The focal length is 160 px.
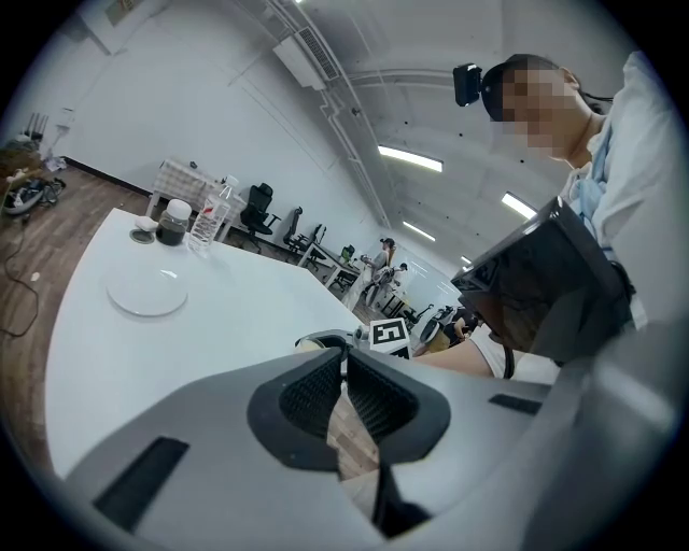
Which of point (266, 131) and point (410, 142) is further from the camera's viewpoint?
point (410, 142)

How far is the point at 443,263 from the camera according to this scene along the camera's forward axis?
498.1cm

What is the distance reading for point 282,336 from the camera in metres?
0.36

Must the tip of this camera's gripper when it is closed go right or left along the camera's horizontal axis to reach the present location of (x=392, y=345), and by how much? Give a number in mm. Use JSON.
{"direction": "right", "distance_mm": 61}

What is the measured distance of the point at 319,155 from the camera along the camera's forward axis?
10.085ft

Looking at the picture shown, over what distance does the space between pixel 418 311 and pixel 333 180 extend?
4545 mm

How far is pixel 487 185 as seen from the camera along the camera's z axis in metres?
2.35

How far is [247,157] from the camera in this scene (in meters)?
2.13

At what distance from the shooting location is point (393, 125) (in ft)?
8.36

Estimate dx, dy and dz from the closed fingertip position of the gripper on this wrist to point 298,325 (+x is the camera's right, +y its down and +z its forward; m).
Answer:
(-0.136, 0.096, 0.333)

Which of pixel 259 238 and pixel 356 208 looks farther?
pixel 356 208

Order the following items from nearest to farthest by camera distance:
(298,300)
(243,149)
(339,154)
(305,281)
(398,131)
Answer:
(298,300) → (305,281) → (243,149) → (398,131) → (339,154)

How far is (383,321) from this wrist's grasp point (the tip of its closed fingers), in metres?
0.19

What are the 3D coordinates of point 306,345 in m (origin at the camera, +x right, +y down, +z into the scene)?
(-0.064, 0.125, 0.263)

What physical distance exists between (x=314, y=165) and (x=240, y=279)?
362.2 cm

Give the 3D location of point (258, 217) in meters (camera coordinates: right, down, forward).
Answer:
(-1.465, -0.956, 2.559)

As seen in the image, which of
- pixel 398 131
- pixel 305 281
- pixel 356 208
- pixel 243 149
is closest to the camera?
pixel 305 281

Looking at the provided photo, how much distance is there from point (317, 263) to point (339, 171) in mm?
2535

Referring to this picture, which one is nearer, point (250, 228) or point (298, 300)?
point (298, 300)

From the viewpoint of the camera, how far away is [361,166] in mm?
3335

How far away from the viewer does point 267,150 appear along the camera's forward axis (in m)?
2.30

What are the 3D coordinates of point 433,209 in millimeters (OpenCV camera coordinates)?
(2751, -1969, 4476)

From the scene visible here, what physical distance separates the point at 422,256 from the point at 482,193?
2868 mm

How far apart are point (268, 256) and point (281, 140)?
7.095 feet

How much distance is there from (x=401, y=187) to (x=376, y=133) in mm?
1929

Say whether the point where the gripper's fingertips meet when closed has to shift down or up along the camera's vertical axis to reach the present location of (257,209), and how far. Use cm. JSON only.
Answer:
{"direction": "up", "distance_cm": 114.4}

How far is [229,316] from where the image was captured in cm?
29.1
